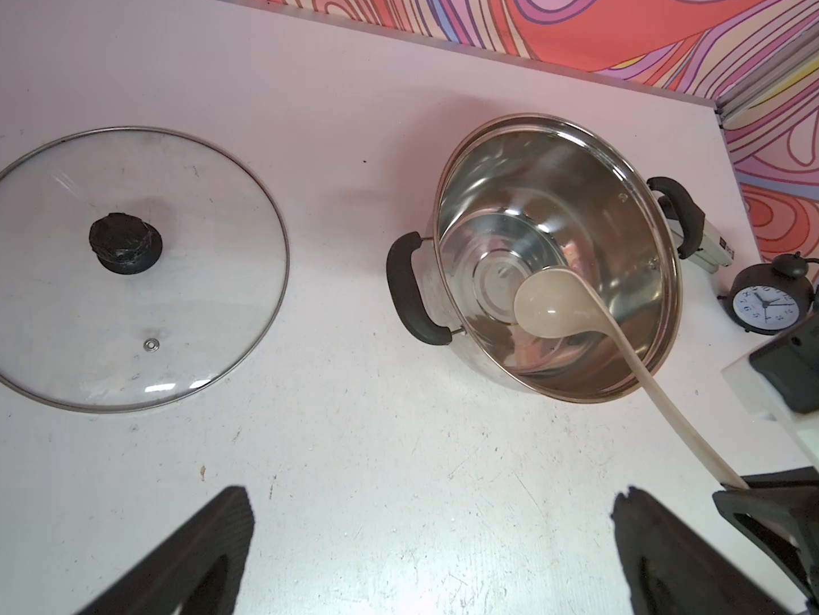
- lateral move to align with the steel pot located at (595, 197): 18 centimeters right.
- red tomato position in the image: No red tomato visible.
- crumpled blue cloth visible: No.
